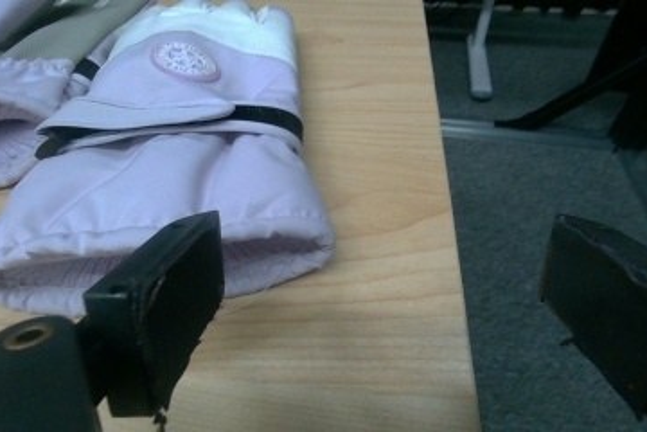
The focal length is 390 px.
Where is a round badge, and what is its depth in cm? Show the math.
Location: (180, 58)
Edge pixels: (152, 52), (216, 68)
Size in pixels = sqrt((216 - 152)^2 + (68 - 52)^2) = 66 px
Physical size: about 3.0 cm
Distance from the camera = focal length * physical size / size in pixels = 390 * 3.0 / 66 = 17.7 cm
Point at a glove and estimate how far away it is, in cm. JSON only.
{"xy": [175, 146], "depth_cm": 13.8}
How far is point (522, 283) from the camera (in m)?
0.856
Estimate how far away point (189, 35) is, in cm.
19.9
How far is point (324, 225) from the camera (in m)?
0.127
